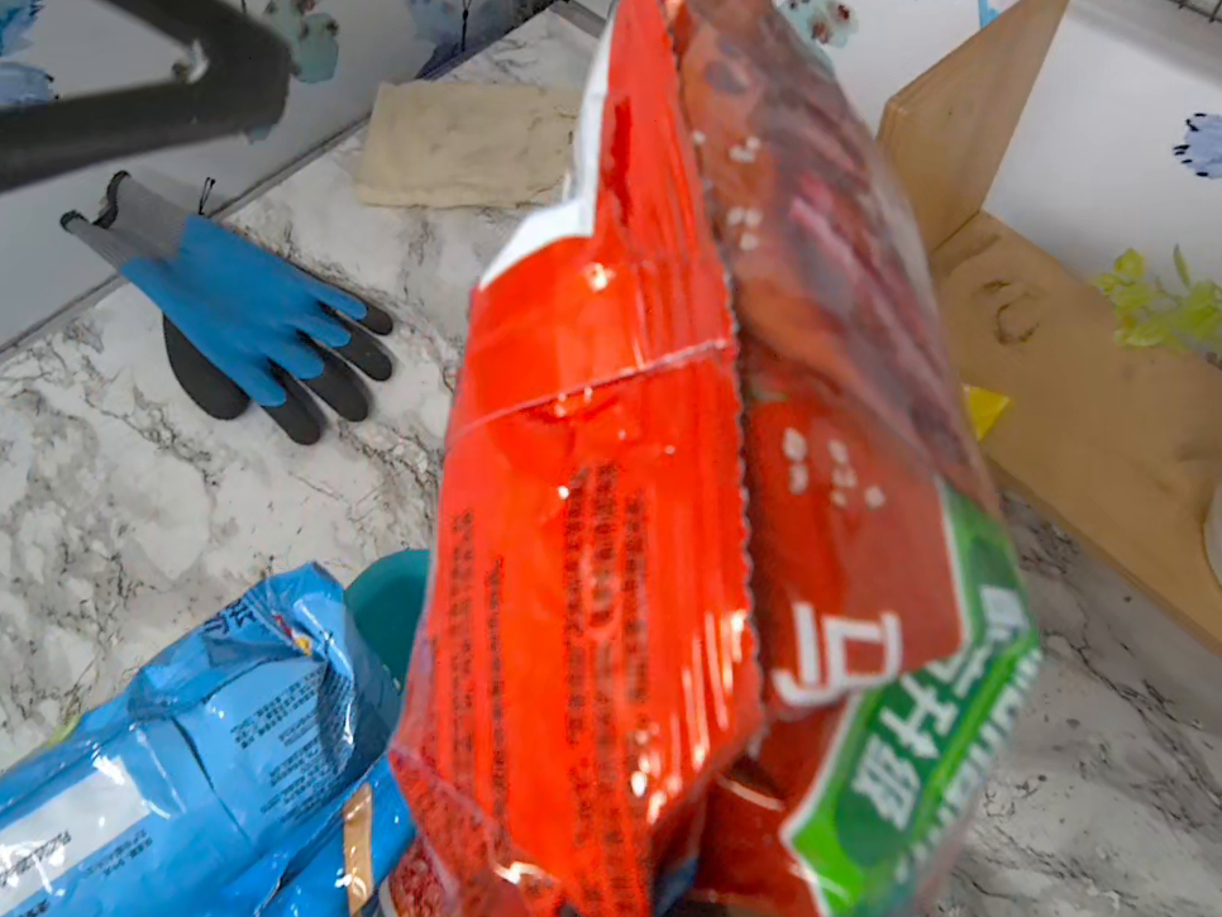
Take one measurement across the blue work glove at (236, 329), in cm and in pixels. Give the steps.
Physical size: about 19.9 cm
Edge pixels: (110, 262), (368, 400)
Size in the image = sqrt((368 - 110)^2 + (400 - 262)^2) = 293 px
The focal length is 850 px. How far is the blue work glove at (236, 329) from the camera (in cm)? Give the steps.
Depth = focal length * physical size / size in the image = 850 * 19.9 / 293 = 57.7 cm
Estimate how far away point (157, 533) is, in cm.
50.9
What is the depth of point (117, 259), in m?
0.565
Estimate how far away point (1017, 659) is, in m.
0.082
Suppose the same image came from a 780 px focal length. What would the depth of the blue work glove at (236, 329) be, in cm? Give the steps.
Depth = focal length * physical size / size in the image = 780 * 19.9 / 293 = 53.0 cm
